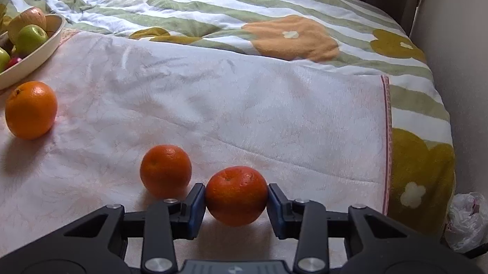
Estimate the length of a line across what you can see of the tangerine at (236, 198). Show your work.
True size: about 3.2 cm
Edges: (233, 166), (240, 226)
Size in the image = sqrt((240 - 233)^2 + (226 - 166)^2) = 60 px
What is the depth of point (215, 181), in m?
0.13
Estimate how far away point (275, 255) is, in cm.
14.8
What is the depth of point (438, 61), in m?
0.76
